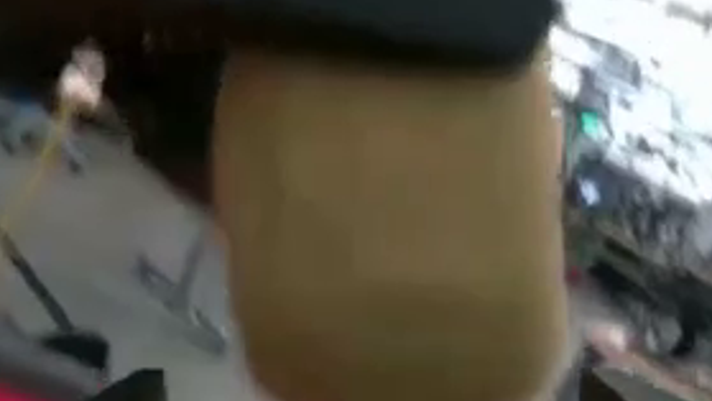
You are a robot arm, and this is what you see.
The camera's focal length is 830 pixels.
Depth check: is the spot at (552,346) in front of the spot at (162,264) from the camera's point of view?
Options: No | Yes
Answer: Yes
What's the z-distance of the spot at (146,315) from the camera?
Options: 4.90 m | 3.10 m | 1.96 m
Answer: 3.10 m
What distance separates the spot at (353,310) from the camera?
Options: 0.02 m | 0.04 m | 0.09 m
Answer: 0.09 m
For this image, determine the depth of the spot at (652,195).
Options: 4.39 m | 2.69 m
Answer: 4.39 m
